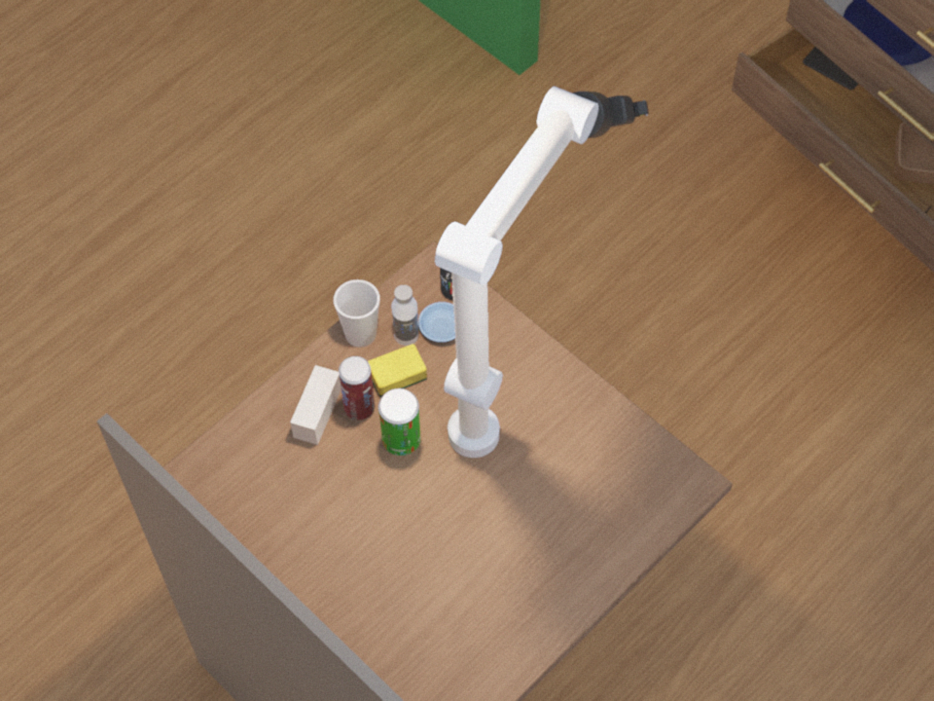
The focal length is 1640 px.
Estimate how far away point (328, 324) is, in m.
3.874
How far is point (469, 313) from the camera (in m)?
2.391
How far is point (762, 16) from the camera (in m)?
4.360
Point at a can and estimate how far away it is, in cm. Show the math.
Position in the image: (400, 422)
Endpoints: (380, 423), (419, 420)
Size in the image = √((419 - 380)² + (423 - 420)²) = 39 px
True size ≈ 6.4 cm
Depth = focal length · true size / size in the image = 1640 · 6.4 / 39 = 269.1 cm
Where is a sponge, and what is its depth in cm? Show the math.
Position in the image: (398, 370)
Endpoints: (372, 380), (422, 361)
Size in the image = √((422 - 372)² + (380 - 361)²) = 53 px
True size ≈ 9.3 cm
Depth = focal length · true size / size in the image = 1640 · 9.3 / 53 = 287.8 cm
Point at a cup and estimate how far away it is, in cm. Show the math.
Position in the image: (358, 312)
Endpoints: (356, 280), (356, 346)
Size in the image = 346 - 280 = 66 px
True size ≈ 11.6 cm
Depth = focal length · true size / size in the image = 1640 · 11.6 / 66 = 288.2 cm
